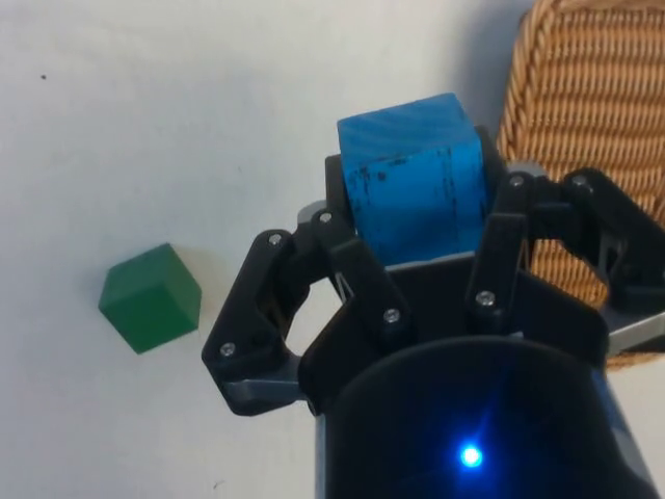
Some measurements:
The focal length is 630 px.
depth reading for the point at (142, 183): 439 mm.
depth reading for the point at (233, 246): 475 mm.
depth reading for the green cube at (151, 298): 432 mm.
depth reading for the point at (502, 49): 418 mm.
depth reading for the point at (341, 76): 415 mm.
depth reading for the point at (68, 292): 480 mm.
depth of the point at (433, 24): 404 mm.
